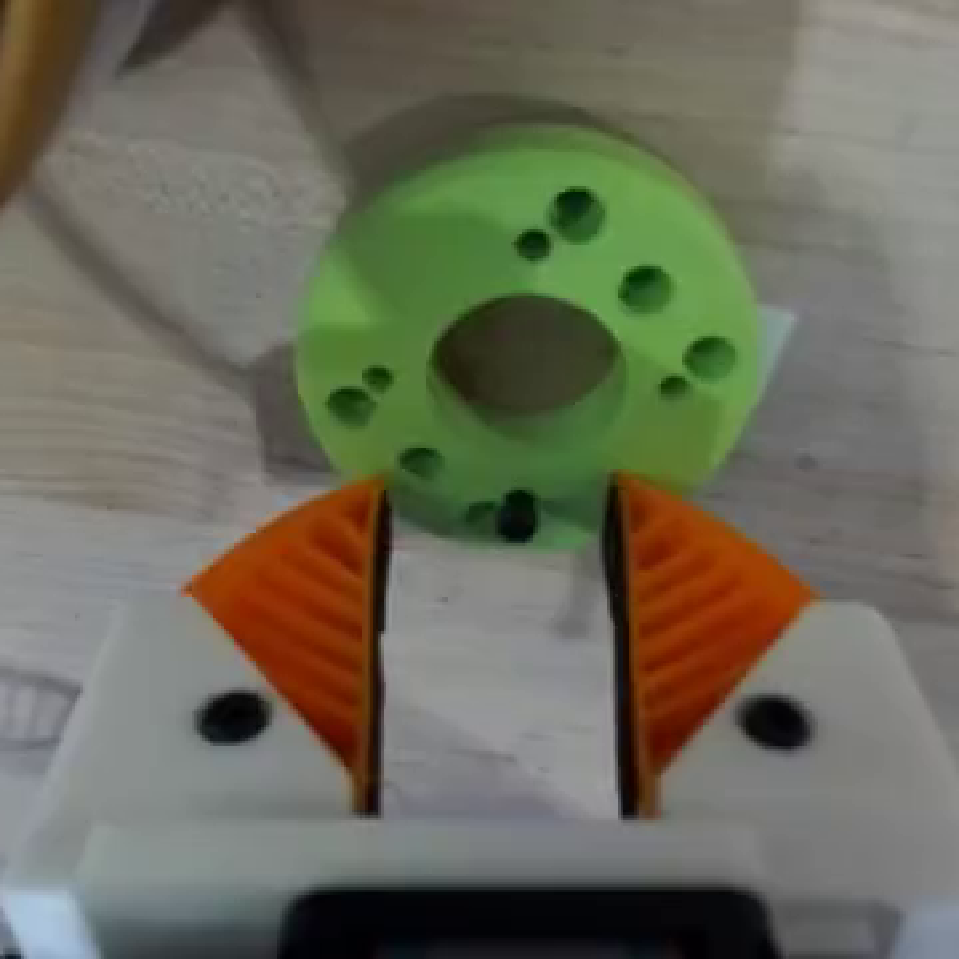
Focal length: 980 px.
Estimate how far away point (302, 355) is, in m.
0.18
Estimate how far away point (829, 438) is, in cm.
21.6
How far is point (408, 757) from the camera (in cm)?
28.5
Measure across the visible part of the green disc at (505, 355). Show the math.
Physical size ~ 8.7 cm
Endpoints: (329, 454), (725, 234)
Size in the image = sqrt((725 - 329)**2 + (454 - 234)**2) = 453 px
